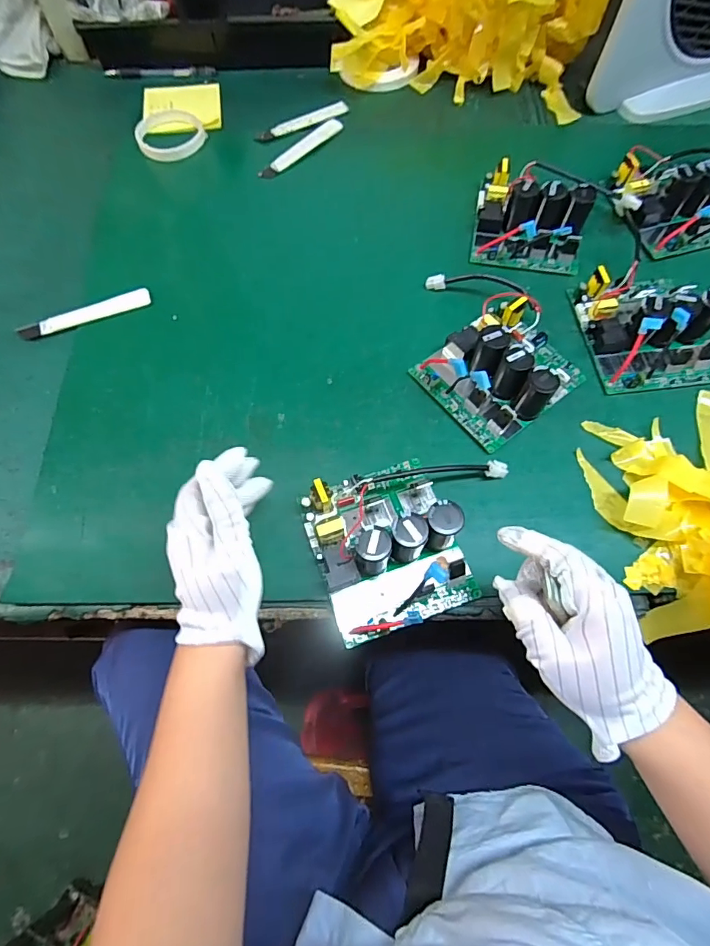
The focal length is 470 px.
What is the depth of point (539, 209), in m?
0.51
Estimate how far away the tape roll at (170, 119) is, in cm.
62.7
